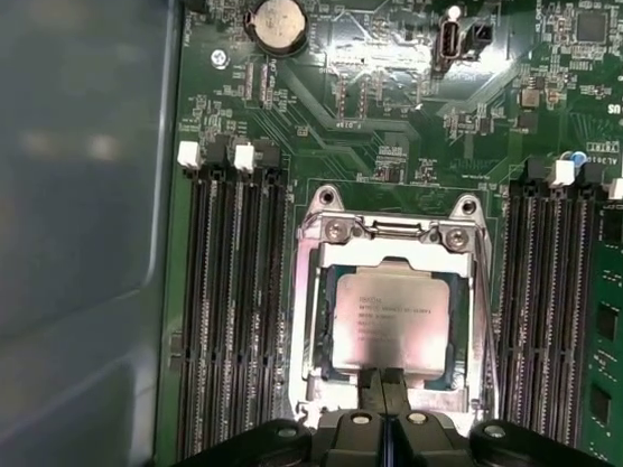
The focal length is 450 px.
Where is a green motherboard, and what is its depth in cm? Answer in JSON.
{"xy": [366, 75], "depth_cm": 17.7}
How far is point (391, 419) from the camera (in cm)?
11.5
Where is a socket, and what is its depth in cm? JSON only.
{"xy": [390, 231], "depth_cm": 17.1}
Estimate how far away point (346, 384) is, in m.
0.169
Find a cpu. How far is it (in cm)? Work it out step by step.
Pixel: (390, 320)
Edges: (332, 313), (449, 325)
Apparent size = √((449 − 332)² + (325 − 313)²) = 118 px
Real size ≈ 4.5 cm
Depth = focal length × real size ÷ apparent size = 450 × 4.5 ÷ 118 = 17.2 cm
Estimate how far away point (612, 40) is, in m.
0.175
